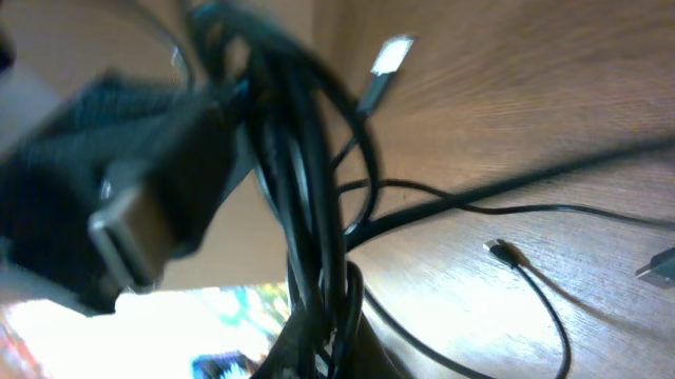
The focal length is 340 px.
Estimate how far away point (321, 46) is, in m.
0.755
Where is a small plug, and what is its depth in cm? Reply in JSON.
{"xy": [496, 246], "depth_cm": 25.9}
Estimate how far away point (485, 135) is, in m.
0.268
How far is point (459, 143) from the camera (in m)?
0.298
